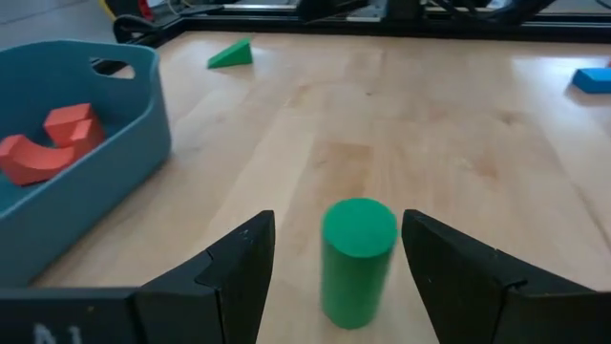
1. The teal bin at (x=52, y=210) is the target. Which way does the green cylinder have to move in the image to reach it, right or left?
left
2. would the gripper's fingertips end up beyond the teal bin at (x=52, y=210) after going 30 millimeters forward?
no
